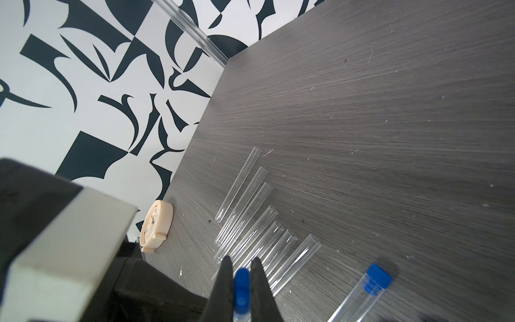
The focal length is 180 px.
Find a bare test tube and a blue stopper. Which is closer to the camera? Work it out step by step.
Bare test tube: pixel (256, 151), depth ≈ 35.3 cm
Blue stopper: pixel (379, 278), depth ≈ 14.5 cm
Comparison: 14.5 < 35.3
Closer to the camera: blue stopper
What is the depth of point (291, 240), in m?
0.227
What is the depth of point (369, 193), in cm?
18.3
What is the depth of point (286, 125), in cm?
32.0
